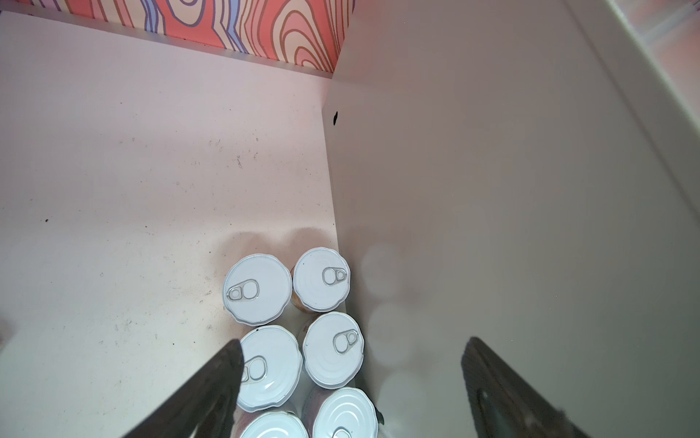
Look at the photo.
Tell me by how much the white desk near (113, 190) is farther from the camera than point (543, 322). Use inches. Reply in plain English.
The white desk near (113, 190) is farther from the camera than point (543, 322) by 7.3 in.
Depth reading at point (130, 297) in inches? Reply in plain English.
Point (130, 297) sits 11.2 in from the camera.
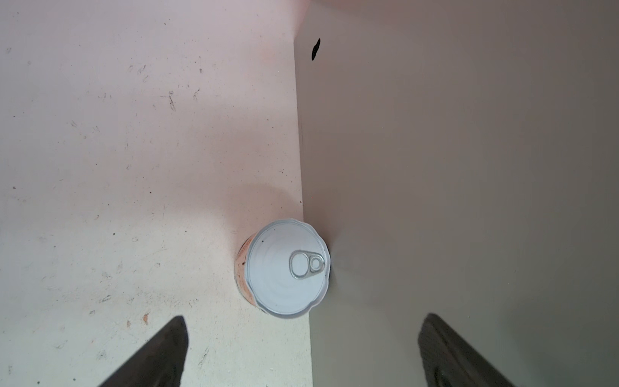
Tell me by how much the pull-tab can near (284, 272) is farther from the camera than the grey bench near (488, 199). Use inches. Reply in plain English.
The pull-tab can near (284, 272) is farther from the camera than the grey bench near (488, 199) by 3.7 in.
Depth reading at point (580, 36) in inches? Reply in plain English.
Point (580, 36) sits 3.5 in from the camera.
